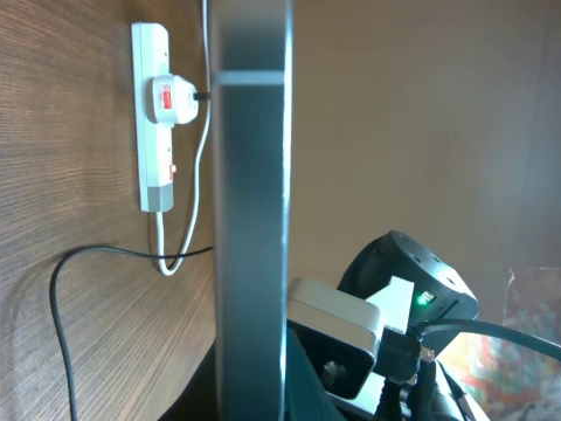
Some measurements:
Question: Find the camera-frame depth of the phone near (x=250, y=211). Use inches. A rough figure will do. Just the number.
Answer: 2

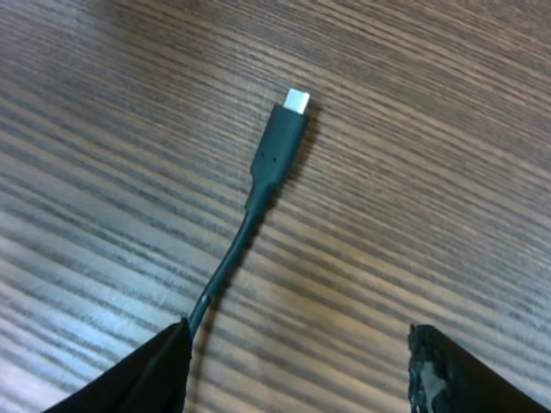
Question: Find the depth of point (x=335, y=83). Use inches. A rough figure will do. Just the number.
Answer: 5

